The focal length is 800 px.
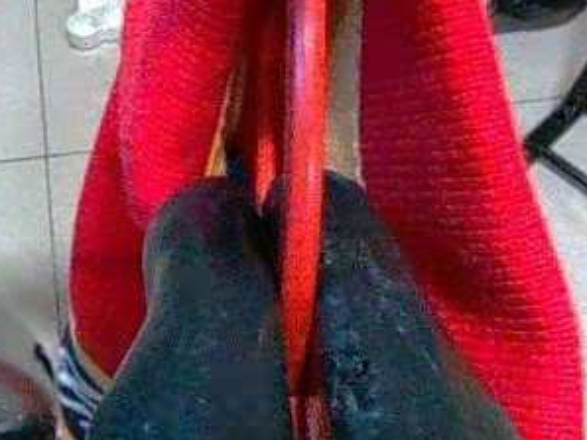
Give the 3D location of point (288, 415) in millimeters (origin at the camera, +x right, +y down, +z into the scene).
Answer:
(-1, 15, 63)

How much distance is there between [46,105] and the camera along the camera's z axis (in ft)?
3.901

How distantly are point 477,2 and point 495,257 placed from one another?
0.103 feet

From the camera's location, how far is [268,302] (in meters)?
0.070

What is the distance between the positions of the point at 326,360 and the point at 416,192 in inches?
1.76

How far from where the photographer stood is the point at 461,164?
10.1 centimetres

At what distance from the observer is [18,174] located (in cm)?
111.7

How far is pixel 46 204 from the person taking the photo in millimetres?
1094

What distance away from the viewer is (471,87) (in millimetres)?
99

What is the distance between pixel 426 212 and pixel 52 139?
112.3 cm

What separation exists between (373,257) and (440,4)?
0.126 feet

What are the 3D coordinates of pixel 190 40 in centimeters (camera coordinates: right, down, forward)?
(-1.5, -2.6, 11.1)

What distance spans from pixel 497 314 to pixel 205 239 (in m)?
0.046

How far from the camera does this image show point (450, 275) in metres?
0.107

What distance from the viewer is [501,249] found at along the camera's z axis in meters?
0.102

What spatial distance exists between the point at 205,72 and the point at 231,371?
0.061m

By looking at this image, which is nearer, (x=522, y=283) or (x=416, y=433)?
(x=416, y=433)

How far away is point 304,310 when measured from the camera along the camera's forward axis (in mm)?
71

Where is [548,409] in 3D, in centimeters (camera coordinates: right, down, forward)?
(3.2, 2.4, 10.7)
